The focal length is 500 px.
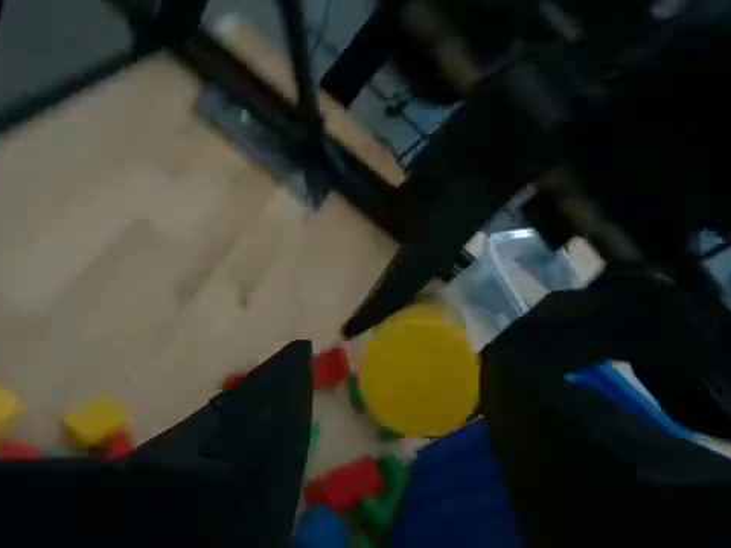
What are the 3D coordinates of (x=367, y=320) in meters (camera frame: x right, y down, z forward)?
(0.001, 0.014, 0.149)

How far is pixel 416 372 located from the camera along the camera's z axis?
12.9cm

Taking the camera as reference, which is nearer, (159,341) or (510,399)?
(510,399)

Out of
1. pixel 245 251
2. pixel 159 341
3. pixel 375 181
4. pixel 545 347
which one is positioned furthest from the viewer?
pixel 375 181

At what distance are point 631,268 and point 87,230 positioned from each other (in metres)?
0.40

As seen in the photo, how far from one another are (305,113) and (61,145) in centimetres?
27.7

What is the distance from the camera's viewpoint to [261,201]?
1.834 feet

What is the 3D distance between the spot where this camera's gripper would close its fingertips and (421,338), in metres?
0.02

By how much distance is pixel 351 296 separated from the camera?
0.57 m

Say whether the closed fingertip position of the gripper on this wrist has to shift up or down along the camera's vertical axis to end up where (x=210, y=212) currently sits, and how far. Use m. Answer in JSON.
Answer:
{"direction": "up", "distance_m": 0.082}

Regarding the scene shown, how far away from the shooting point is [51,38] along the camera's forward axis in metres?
0.48

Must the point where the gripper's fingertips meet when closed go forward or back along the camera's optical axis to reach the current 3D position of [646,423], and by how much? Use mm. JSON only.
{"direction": "back", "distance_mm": 40}

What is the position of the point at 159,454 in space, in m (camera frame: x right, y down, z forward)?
(-0.025, 0.022, 0.059)

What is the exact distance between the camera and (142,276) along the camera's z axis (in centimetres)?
41.8

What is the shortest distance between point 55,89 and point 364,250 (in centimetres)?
37.2

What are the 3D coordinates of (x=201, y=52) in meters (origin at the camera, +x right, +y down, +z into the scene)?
(-0.202, -0.273, 0.600)

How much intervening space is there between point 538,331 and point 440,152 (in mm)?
64

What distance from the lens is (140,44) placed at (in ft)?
1.84

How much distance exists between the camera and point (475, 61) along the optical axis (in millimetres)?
162

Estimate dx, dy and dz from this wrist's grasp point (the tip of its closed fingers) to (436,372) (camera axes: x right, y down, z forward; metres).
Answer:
(0.012, 0.006, 0.020)

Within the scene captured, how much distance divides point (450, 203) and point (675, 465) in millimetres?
97

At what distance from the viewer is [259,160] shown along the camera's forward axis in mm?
587

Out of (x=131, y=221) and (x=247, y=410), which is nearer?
(x=247, y=410)

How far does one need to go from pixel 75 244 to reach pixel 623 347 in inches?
15.77

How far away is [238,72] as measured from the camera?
625mm

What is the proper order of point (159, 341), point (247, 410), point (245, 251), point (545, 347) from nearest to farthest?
point (247, 410), point (545, 347), point (159, 341), point (245, 251)
